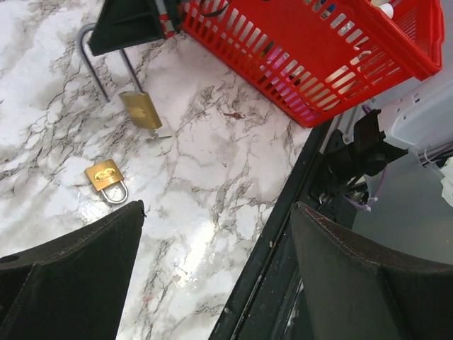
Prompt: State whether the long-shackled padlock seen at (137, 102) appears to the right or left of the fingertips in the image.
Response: left

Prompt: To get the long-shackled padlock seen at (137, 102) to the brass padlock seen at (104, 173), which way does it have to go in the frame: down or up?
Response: down

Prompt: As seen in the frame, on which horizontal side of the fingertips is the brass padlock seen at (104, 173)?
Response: left

